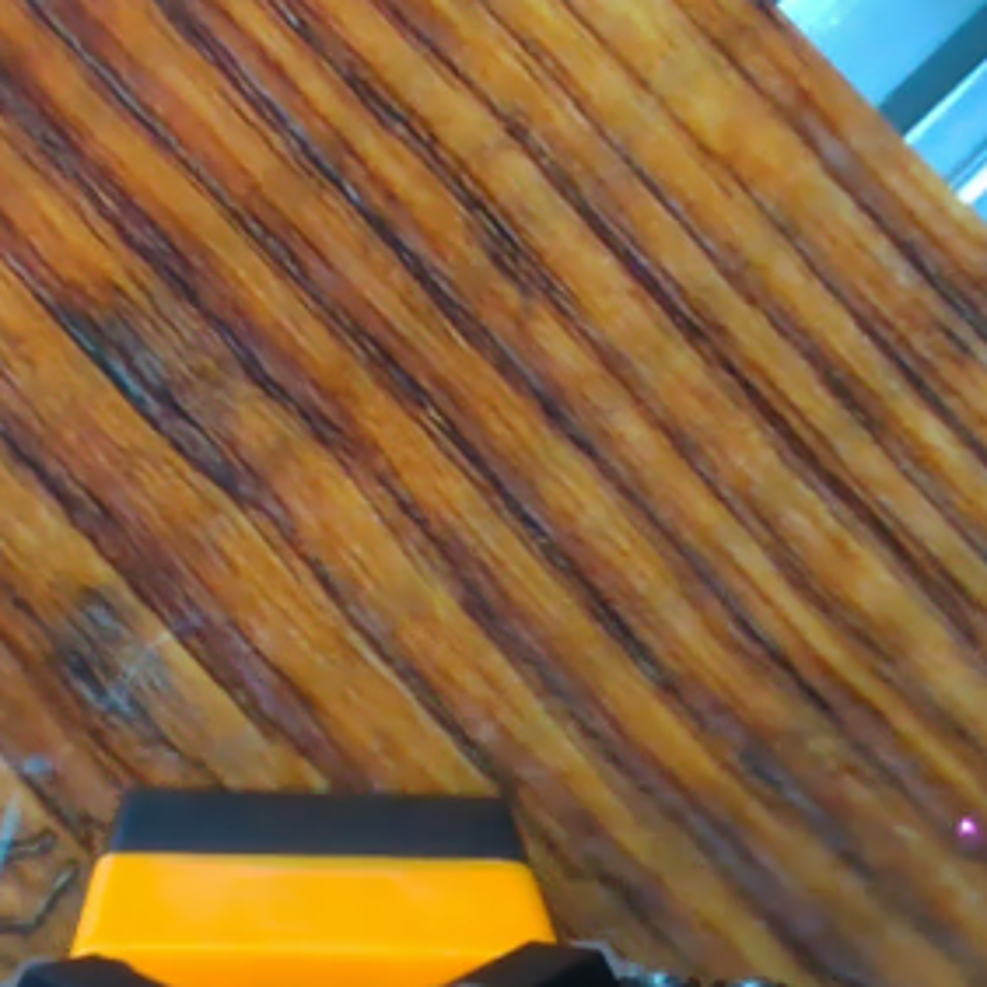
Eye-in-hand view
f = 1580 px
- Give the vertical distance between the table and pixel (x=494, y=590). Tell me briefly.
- Its height is 0.0 centimetres.
